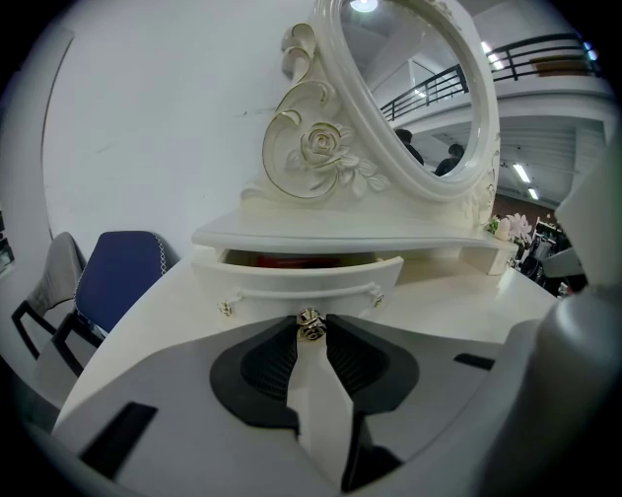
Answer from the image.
Point 254,296 has a depth from the camera of 98 mm.
The distance between the camera and point 193,205 comes out to 225 mm.
Between point 249,175 and point 316,156, the one that lies farther from the camera is point 249,175.
